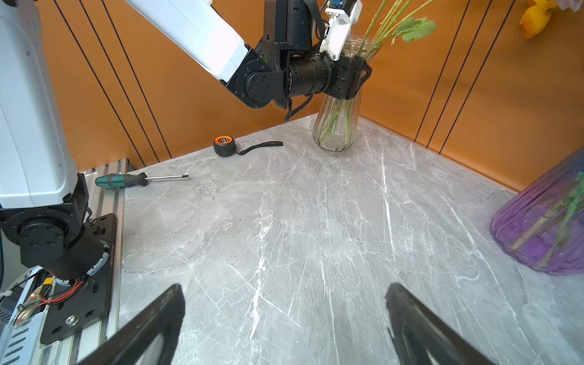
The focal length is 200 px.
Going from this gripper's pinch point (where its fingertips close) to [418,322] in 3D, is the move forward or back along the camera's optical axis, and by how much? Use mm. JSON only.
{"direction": "back", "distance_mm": 23}

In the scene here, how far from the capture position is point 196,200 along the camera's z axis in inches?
17.26

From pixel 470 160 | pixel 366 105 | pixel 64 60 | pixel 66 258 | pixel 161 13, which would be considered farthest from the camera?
pixel 366 105

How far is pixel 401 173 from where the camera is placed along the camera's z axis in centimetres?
47.8

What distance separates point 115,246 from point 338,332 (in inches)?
15.19

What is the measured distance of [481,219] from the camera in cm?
37.4

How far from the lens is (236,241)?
0.358 meters

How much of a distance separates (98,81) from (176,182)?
10.89 inches

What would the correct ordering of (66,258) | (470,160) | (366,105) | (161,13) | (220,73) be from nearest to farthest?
(161,13), (220,73), (66,258), (470,160), (366,105)

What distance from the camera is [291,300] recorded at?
28.5cm

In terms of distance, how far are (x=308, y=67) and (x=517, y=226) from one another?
1.262 feet

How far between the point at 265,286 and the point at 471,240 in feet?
1.148

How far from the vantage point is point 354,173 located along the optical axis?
48.4 centimetres

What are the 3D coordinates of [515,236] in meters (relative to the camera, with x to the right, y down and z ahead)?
(0.344, 0.084, 0.305)

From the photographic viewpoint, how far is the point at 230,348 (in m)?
0.249

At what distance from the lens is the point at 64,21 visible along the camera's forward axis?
40.1 cm

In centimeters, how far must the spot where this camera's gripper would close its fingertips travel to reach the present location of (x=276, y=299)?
22.3

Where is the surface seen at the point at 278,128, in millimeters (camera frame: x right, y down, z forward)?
(-20, -144, 662)

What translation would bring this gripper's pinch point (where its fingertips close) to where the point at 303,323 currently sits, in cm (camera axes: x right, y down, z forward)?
(2.5, 12.7, 17.0)

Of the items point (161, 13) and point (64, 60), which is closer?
point (161, 13)

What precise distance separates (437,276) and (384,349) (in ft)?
0.440

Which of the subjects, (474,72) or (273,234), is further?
(474,72)

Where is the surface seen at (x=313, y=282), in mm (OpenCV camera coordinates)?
(43, 147, 302)

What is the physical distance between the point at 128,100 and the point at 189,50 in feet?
1.307

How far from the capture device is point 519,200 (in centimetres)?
30.8

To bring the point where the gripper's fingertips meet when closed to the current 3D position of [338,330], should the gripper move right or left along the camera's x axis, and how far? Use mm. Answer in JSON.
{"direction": "right", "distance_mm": 68}
